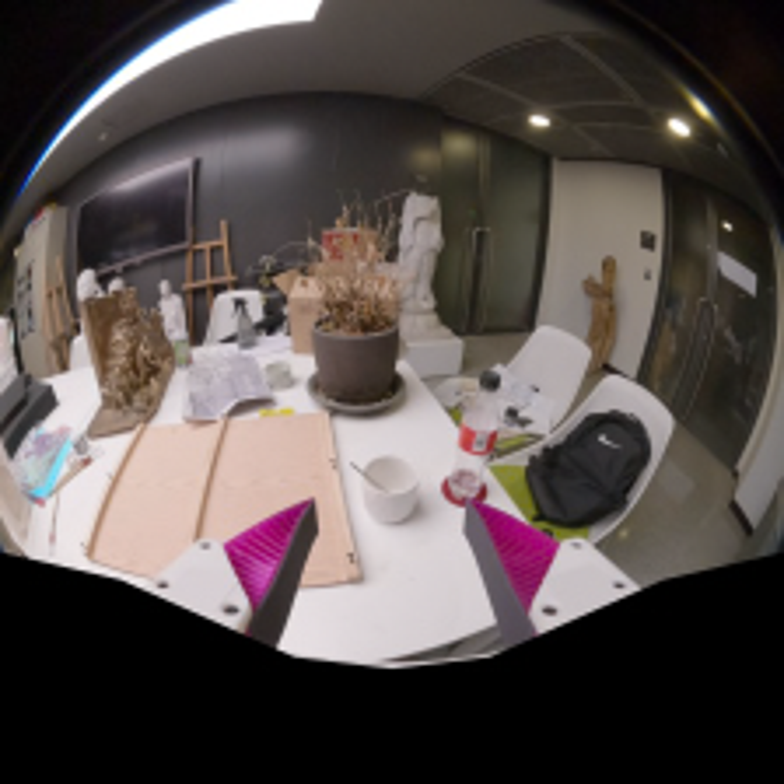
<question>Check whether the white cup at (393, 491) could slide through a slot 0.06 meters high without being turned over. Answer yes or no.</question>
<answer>No.</answer>
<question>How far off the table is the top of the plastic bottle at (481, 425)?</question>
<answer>0.245 meters.</answer>
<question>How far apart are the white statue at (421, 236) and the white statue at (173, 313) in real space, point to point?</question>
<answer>2.126 meters.</answer>
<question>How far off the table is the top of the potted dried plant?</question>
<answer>0.330 meters.</answer>
